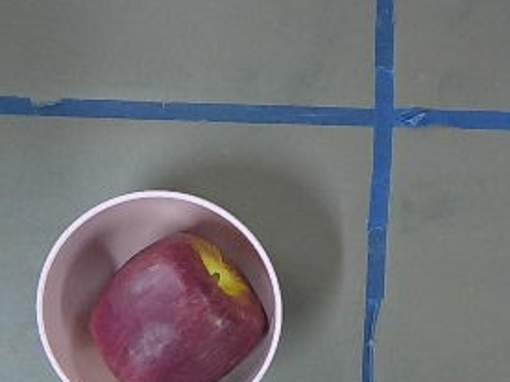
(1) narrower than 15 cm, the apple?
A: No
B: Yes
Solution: B: Yes
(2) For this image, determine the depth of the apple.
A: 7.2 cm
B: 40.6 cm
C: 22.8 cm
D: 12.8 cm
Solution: B: 40.6 cm
